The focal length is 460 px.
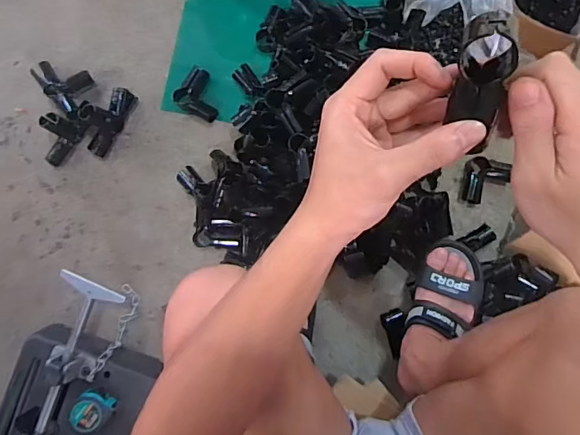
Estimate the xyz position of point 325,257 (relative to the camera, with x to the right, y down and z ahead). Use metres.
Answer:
(0.025, 0.028, 0.327)

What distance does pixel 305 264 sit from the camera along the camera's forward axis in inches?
12.79

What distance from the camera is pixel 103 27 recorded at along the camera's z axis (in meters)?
0.86

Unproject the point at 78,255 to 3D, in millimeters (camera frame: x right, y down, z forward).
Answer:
(-382, 67, 842)

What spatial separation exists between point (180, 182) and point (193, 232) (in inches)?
3.66

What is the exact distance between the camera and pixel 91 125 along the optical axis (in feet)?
2.73

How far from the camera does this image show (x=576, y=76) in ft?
0.83

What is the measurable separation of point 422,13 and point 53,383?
34.19 inches

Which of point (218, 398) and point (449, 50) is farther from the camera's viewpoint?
point (449, 50)

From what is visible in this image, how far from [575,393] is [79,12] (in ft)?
3.13

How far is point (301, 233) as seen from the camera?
0.32 meters

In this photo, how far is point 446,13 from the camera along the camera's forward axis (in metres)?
0.80

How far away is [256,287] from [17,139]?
28.65 inches

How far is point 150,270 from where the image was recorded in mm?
840

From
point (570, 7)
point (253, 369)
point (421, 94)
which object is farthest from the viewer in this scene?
point (570, 7)

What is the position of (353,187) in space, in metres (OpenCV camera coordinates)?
(0.040, -0.019, 0.287)

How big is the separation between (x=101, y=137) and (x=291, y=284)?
0.64 m

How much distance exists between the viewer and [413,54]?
0.28 m

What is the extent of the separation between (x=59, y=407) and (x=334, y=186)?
2.249 ft

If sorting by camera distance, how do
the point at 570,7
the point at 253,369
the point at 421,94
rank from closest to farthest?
1. the point at 421,94
2. the point at 253,369
3. the point at 570,7

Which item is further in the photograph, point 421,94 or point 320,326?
point 320,326

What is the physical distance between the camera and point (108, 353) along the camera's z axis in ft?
2.54

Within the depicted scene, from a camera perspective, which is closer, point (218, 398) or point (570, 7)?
point (218, 398)
